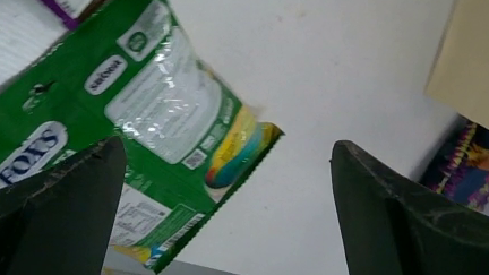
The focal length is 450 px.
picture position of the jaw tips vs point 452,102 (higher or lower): Lower.
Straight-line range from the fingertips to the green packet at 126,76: 9 cm.
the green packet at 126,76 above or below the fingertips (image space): Above.
